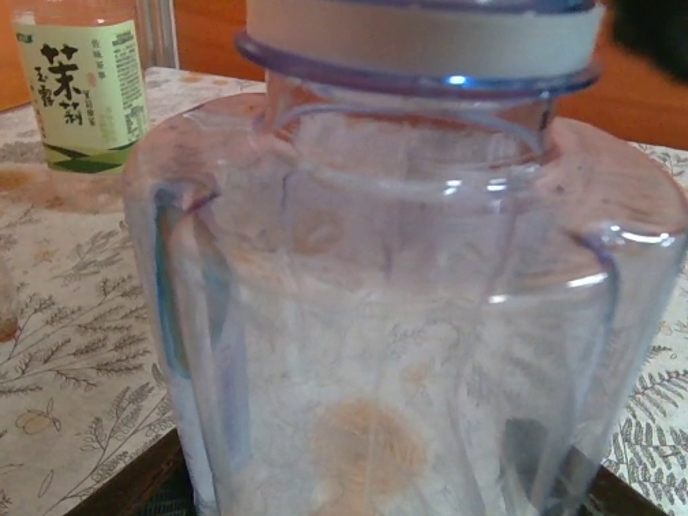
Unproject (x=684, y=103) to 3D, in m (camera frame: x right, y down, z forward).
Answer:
(0.366, -0.166, 0.561)

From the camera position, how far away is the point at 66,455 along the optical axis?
0.20 m

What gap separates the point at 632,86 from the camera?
56.7cm

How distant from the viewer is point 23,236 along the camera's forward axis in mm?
326

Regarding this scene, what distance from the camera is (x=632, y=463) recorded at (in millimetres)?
208

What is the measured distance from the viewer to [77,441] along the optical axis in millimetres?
203

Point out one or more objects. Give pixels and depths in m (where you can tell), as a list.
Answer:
- yellow-green labelled bottle (81, 63): 0.304 m
- clear bluish bottle (408, 343)

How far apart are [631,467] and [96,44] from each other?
0.34 meters

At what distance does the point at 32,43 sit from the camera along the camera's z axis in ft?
0.98

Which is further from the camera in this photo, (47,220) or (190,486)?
(47,220)

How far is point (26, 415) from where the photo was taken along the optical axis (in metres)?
0.21

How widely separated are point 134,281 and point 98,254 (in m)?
0.04

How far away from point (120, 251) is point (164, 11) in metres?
0.51

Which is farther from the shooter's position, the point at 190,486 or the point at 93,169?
the point at 93,169

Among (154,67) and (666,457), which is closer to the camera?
(666,457)

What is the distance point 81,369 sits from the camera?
9.27 inches

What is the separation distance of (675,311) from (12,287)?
1.171 ft

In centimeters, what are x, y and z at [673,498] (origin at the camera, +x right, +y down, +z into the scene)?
(12.3, 9.0, 19.5)
